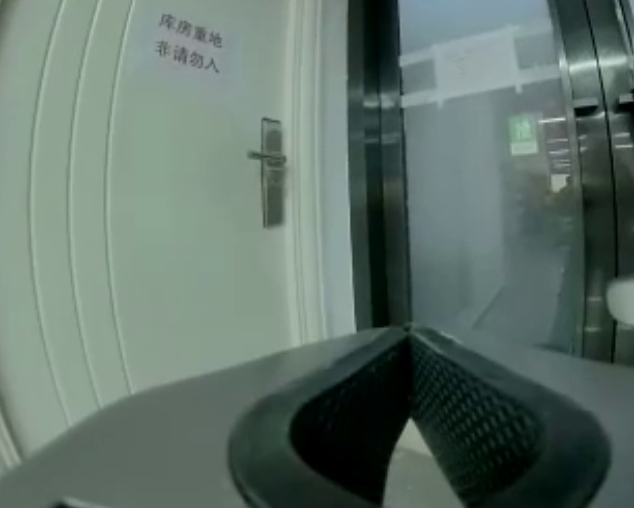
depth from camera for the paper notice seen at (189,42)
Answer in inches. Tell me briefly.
27.6 inches, roughly.
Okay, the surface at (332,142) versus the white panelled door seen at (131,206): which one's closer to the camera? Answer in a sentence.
The white panelled door seen at (131,206) is in front.
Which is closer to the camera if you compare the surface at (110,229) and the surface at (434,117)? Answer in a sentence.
The surface at (110,229) is the nearer one.
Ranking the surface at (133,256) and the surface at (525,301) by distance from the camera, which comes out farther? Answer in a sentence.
It's the surface at (525,301).
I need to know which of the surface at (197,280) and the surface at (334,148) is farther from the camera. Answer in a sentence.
The surface at (334,148) lies farther out.
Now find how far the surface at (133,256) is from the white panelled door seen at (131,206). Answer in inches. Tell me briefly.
4.3 inches
